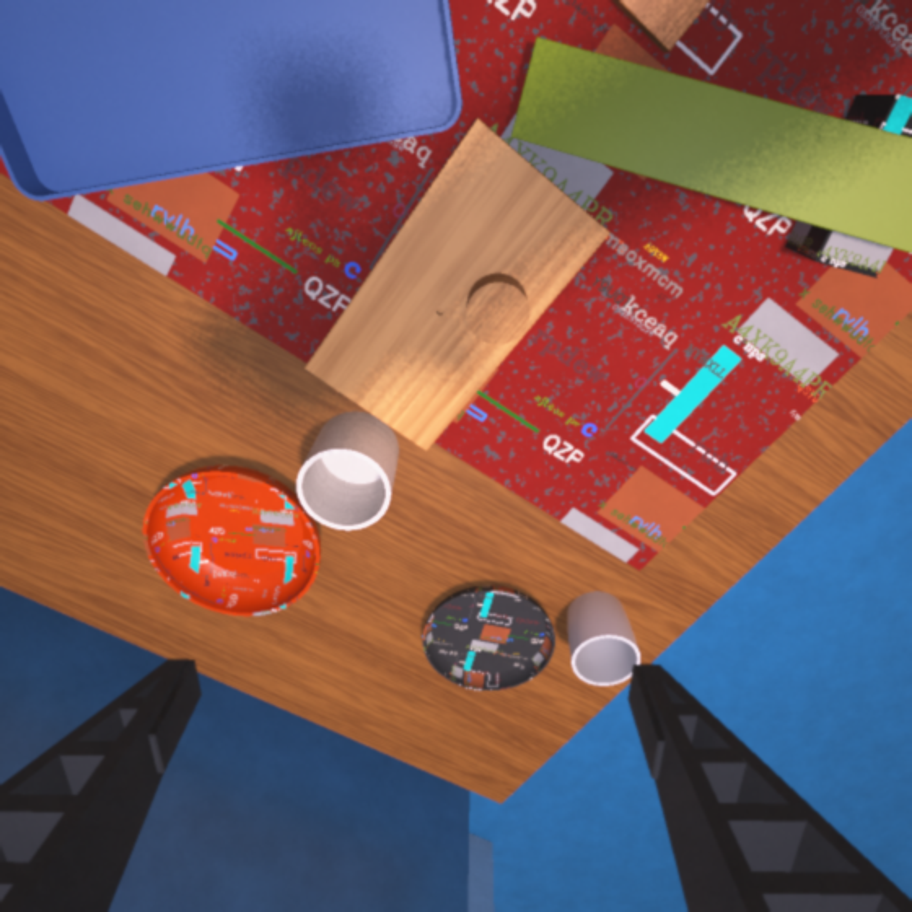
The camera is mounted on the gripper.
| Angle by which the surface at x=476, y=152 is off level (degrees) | 0° |
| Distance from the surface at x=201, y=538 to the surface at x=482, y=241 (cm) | 33.1 cm |
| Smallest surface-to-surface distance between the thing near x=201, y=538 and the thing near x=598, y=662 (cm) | 21.1 cm |
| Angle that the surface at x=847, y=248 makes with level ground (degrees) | 0° |
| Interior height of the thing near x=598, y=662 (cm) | 5.2 cm |
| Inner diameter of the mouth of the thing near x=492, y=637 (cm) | 11.1 cm |
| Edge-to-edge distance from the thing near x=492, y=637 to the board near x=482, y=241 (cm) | 13.5 cm |
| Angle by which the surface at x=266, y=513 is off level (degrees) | 0° |
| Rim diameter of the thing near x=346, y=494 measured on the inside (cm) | 5.8 cm |
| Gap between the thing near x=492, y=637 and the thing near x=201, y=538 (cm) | 10.3 cm |
